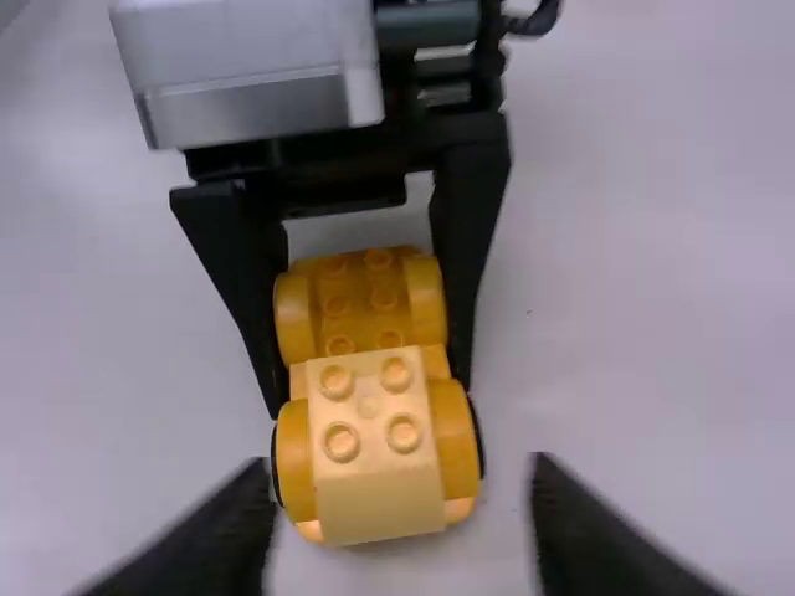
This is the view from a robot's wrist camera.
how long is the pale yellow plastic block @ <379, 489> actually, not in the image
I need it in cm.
4.9
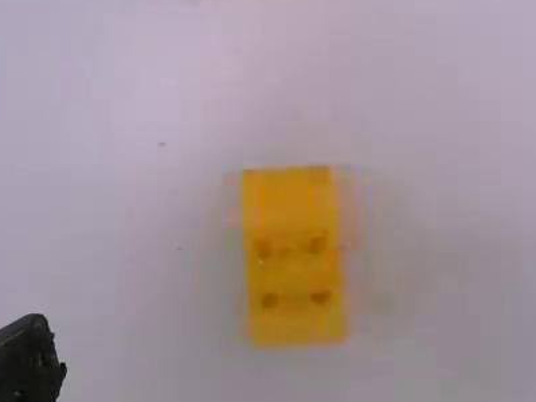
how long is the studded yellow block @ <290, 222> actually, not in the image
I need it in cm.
5.9
